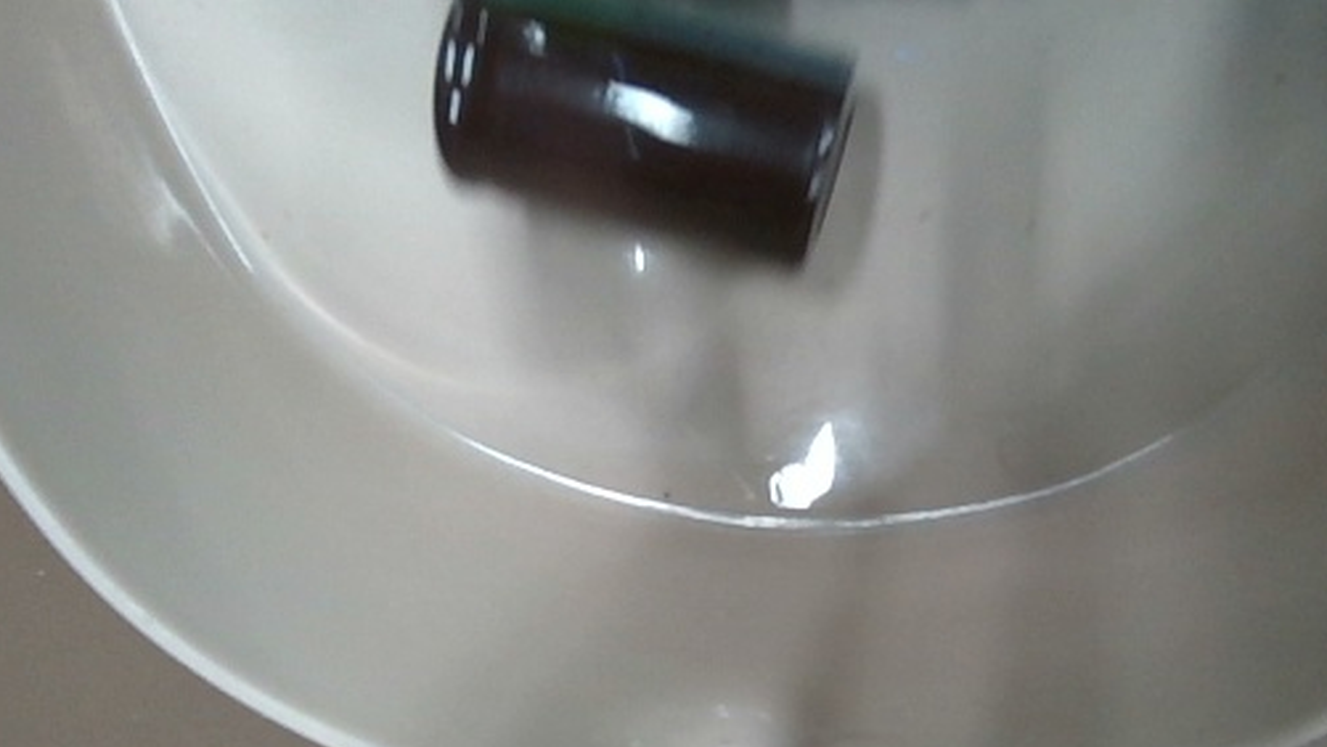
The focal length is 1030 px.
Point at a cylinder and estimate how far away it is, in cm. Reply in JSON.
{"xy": [642, 117], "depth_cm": 15.4}
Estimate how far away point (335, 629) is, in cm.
14.7
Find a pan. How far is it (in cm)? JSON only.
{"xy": [721, 589], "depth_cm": 17.9}
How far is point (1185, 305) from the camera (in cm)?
16.9
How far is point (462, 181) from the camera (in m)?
0.169
